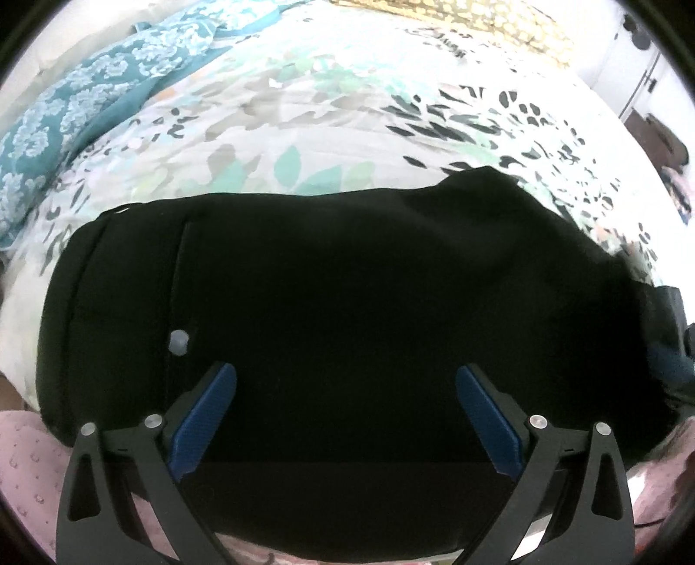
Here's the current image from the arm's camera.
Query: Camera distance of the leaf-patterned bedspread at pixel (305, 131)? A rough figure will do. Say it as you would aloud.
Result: Two hundred thirty-three millimetres.
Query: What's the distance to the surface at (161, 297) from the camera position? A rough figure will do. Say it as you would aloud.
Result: One hundred seven millimetres.
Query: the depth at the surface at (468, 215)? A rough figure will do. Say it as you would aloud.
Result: One hundred fifty millimetres.
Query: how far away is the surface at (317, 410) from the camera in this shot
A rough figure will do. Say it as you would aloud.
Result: One hundred millimetres.
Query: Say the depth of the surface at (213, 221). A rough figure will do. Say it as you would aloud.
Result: One hundred twenty millimetres.
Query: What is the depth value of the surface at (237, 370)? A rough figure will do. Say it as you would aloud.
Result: One hundred three millimetres.
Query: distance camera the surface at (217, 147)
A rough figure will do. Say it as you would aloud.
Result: Two hundred twenty-two millimetres.
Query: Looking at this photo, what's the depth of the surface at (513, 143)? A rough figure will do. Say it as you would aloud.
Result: Two hundred sixty millimetres.
